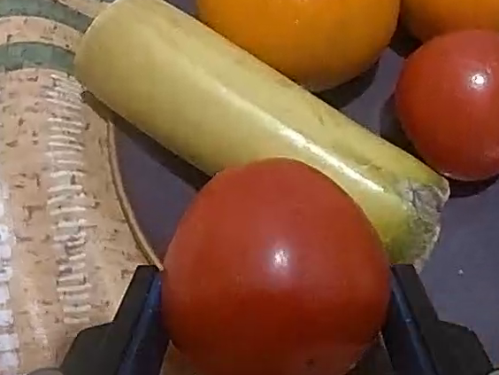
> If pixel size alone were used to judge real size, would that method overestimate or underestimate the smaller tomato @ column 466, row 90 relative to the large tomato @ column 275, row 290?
Underestimate.
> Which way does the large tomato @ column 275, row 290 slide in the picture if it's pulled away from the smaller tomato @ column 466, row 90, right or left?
Left.
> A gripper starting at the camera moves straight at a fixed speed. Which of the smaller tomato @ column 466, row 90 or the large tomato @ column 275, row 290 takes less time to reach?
The large tomato.
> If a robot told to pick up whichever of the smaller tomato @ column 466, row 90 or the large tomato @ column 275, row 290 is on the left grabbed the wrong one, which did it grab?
The smaller tomato.
